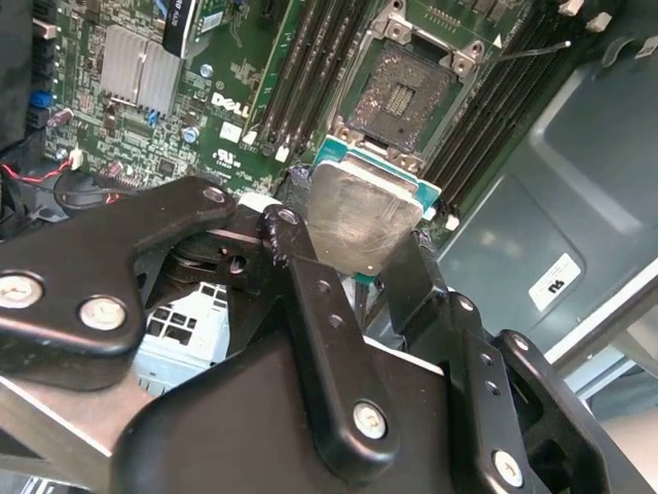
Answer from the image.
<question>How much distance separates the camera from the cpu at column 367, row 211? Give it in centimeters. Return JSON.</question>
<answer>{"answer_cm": 14.4}</answer>
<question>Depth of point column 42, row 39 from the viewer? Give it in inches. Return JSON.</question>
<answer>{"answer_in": 9.6}</answer>
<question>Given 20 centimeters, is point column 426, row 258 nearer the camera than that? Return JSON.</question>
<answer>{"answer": true}</answer>
